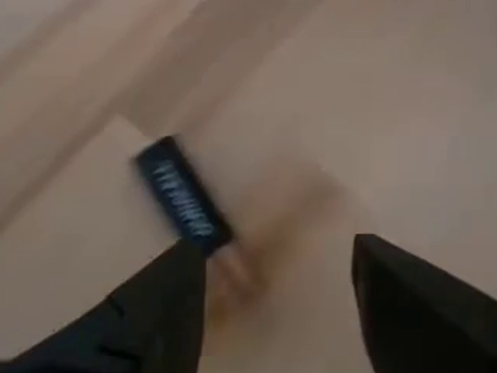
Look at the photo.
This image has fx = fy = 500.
(1) How far is it, along the gripper's heading, from the fingertips to the black battery?
A. 0.02 m B. 0.01 m C. 0.04 m D. 0.06 m
Solution: A
(2) Is the black battery on the gripper's line, within 0.01 m?
A. Yes B. No
Solution: B
